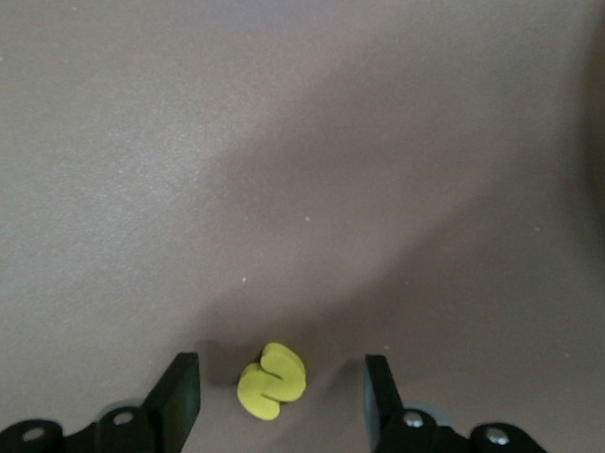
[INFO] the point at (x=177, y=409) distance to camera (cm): 13.5
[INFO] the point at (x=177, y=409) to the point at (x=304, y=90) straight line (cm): 11.0
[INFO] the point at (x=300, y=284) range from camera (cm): 16.2
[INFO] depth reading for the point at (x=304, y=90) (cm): 15.3
